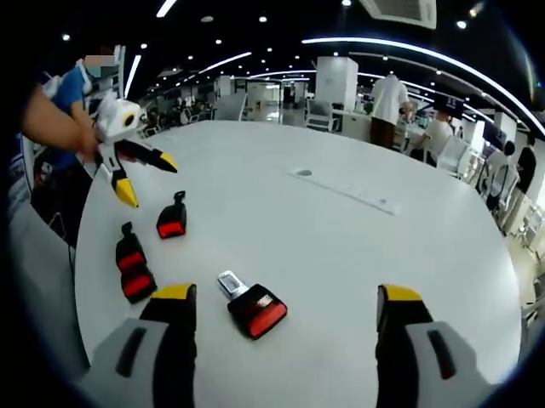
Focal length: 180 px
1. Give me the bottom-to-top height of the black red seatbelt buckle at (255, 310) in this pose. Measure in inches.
1.0 inches
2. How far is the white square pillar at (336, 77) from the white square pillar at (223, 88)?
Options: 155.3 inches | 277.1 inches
155.3 inches
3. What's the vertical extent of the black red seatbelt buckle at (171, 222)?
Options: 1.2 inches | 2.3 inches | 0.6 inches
1.2 inches
